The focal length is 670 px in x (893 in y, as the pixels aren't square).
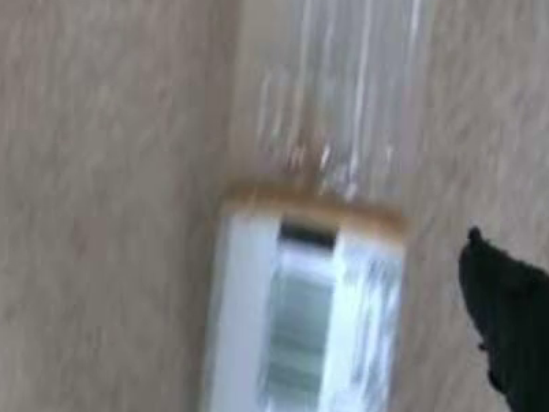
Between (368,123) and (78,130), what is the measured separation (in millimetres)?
89

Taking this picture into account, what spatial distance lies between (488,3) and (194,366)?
12.3 cm

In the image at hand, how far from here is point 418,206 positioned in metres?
0.218

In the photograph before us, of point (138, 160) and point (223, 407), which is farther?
point (138, 160)

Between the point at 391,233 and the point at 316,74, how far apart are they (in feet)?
0.174

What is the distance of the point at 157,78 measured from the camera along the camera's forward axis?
0.205 meters

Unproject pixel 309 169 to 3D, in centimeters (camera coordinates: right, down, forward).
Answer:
(1.0, -0.8, 21.0)

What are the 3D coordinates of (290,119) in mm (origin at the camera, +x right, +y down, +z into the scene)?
(4, -20, 211)

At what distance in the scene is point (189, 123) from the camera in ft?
0.678

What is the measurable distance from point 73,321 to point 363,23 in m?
0.113

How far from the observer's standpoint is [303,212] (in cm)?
17.3

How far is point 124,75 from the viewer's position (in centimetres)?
20.3

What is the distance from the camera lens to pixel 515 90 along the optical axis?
22.5cm

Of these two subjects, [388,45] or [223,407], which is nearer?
[223,407]

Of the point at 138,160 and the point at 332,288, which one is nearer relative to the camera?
the point at 332,288

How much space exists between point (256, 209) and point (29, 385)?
8.4 cm

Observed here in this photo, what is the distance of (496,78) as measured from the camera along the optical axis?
0.734 feet

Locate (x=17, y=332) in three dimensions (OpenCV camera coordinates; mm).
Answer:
(-80, 29, 195)

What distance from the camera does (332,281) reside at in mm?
168

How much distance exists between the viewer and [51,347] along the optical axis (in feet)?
0.646

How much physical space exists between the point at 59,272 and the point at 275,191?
7.2cm
